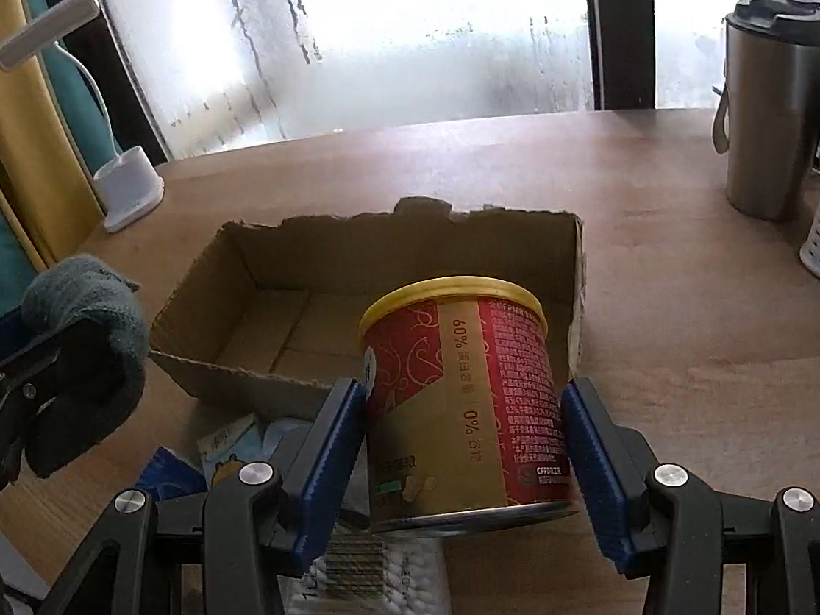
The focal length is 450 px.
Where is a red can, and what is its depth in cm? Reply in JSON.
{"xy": [466, 445], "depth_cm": 9.4}
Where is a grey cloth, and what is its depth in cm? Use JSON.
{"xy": [82, 285], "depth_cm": 12.5}
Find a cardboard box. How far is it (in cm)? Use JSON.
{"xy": [257, 329], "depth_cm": 31.8}
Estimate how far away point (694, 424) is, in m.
0.212
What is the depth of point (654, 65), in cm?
46.4
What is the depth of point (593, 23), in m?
0.474
